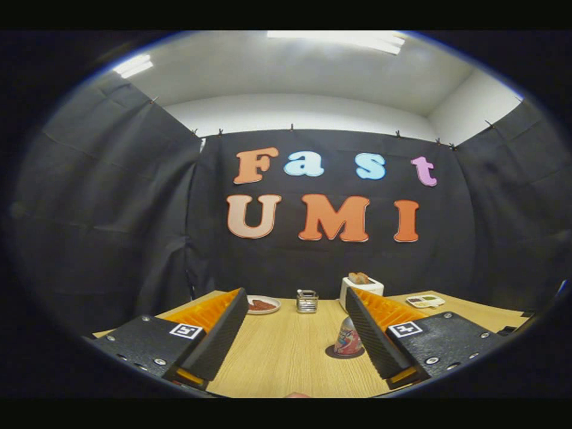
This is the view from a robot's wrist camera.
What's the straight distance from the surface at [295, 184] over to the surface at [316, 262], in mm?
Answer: 449
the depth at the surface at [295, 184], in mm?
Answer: 977
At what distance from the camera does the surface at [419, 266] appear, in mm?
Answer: 799
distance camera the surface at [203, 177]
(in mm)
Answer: 1045
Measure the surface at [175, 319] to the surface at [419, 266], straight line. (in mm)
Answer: 1052
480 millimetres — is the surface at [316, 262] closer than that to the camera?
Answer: No
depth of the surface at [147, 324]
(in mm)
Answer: 64
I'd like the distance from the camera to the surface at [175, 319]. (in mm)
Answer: 83
